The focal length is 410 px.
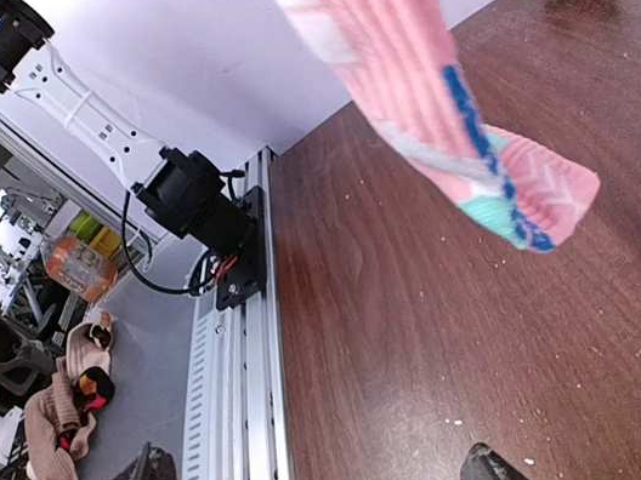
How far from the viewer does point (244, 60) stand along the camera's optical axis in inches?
22.36

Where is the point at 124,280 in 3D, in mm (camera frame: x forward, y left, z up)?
(751, 388, -79)

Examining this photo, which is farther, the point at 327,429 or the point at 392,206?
the point at 392,206

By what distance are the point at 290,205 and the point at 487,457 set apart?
0.431 m

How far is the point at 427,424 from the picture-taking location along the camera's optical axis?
0.741ft

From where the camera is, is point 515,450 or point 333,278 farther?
point 333,278

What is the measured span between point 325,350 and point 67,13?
596mm

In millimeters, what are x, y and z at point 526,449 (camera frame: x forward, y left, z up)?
(179, -109, -109)

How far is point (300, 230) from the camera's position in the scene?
0.446 metres

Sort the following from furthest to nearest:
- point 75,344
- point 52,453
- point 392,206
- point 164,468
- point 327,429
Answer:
1. point 75,344
2. point 52,453
3. point 392,206
4. point 327,429
5. point 164,468

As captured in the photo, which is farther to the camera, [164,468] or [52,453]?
[52,453]

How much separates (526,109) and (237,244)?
13.51 inches

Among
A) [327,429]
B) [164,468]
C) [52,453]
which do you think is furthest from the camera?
[52,453]

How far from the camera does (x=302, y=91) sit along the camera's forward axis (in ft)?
2.001

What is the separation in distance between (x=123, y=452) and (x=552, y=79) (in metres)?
0.611

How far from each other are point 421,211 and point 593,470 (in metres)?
0.242

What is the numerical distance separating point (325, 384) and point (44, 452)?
1.492ft

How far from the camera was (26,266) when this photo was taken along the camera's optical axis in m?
2.948

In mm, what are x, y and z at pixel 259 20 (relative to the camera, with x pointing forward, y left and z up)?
(533, 86, 318)

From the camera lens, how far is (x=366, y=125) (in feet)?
1.621

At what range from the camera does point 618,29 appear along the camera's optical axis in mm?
300

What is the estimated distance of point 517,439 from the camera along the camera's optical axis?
18.5 cm

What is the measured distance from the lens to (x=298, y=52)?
1.872 feet
